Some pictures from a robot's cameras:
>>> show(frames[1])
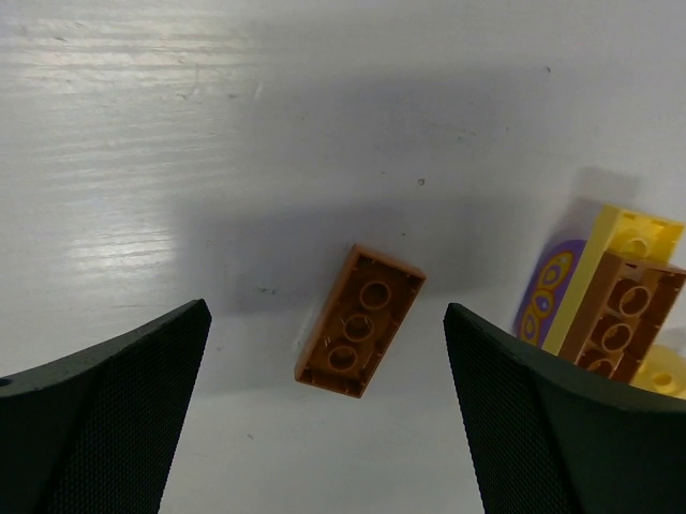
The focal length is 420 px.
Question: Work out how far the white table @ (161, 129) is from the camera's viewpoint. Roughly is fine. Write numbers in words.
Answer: One hundred forty-six millimetres

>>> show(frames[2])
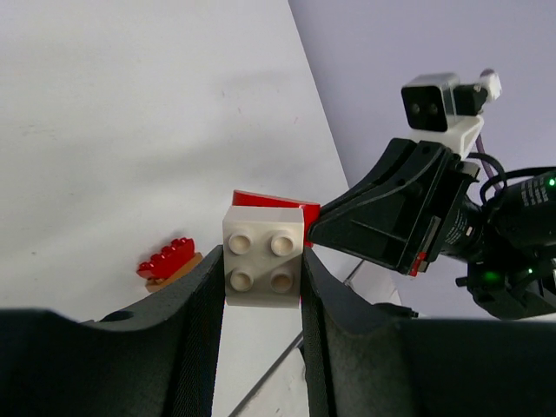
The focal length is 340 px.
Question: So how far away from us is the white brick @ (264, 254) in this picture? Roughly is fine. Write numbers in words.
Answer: One hundred thirty-eight millimetres

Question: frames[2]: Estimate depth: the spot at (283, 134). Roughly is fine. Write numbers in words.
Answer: Six hundred six millimetres

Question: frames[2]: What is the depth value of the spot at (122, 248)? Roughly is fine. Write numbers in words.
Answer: Three hundred fifty-eight millimetres

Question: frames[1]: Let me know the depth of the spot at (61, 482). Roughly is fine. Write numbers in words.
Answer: Seventy-four millimetres

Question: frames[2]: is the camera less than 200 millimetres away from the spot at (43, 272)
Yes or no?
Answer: No

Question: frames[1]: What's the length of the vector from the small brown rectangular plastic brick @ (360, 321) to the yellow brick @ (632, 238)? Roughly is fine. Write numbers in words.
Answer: One hundred nine millimetres

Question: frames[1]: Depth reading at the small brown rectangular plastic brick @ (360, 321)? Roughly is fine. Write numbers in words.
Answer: One hundred seventy-seven millimetres

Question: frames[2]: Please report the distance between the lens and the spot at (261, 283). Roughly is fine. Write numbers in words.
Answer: One hundred forty-two millimetres

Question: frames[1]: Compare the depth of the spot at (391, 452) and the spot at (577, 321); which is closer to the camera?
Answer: The spot at (577, 321)

